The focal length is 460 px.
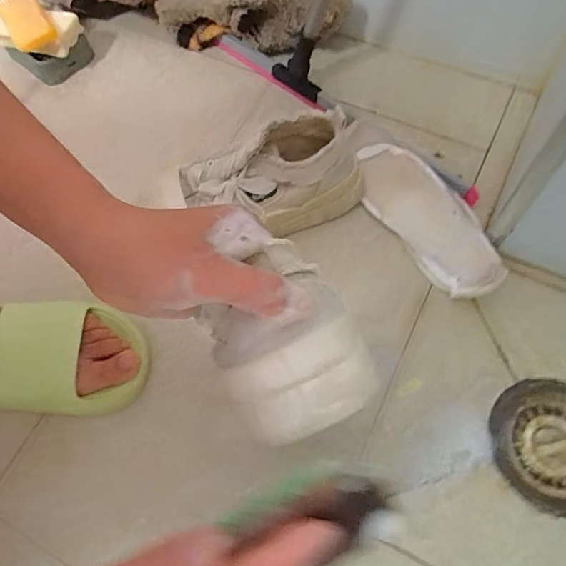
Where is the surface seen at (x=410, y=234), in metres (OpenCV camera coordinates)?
(0.145, -0.055, 0.517)

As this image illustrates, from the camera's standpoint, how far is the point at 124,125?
634 millimetres

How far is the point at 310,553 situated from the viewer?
18.7 centimetres

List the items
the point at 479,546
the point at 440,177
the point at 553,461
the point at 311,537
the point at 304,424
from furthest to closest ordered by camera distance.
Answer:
the point at 440,177 → the point at 553,461 → the point at 479,546 → the point at 304,424 → the point at 311,537

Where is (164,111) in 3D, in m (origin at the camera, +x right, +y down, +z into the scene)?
(-0.165, -0.238, 0.632)

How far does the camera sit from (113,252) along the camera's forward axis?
0.764 feet

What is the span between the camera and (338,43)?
0.656 meters

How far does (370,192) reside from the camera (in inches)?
21.14

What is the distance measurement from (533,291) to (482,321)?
0.067 m

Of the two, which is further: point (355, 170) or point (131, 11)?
point (131, 11)

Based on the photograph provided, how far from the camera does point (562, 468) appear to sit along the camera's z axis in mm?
436

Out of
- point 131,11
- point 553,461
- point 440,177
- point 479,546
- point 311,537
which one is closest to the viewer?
point 311,537

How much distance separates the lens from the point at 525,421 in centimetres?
46.1

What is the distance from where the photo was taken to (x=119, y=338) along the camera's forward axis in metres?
0.459

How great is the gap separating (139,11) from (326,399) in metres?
0.671

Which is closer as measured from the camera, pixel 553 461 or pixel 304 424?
pixel 304 424

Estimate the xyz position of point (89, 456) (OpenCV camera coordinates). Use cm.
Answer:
(-19.0, 17.0, 44.7)

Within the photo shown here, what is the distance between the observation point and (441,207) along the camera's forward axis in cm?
51.7

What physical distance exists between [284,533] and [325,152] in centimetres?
37.0

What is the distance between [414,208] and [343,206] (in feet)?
0.267

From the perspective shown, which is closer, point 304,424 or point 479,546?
point 304,424

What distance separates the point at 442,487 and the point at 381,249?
0.249 meters

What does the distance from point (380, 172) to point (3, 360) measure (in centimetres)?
45.3
